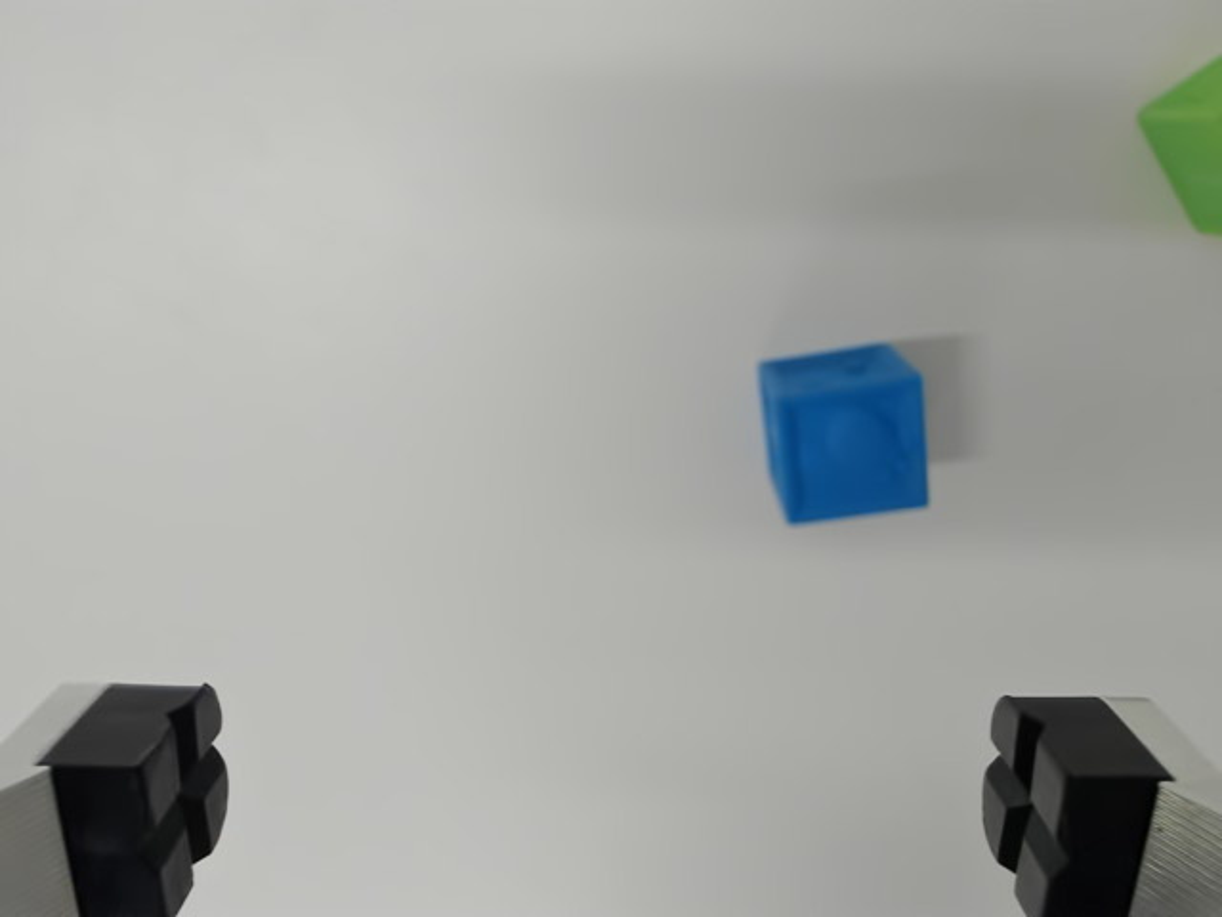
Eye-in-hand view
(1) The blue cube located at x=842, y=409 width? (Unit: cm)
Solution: 5.7cm
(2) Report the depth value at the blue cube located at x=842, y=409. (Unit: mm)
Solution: 362mm
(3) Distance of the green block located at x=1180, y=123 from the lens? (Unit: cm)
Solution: 34.5cm
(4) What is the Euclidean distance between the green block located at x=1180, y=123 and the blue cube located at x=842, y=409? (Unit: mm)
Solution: 154mm
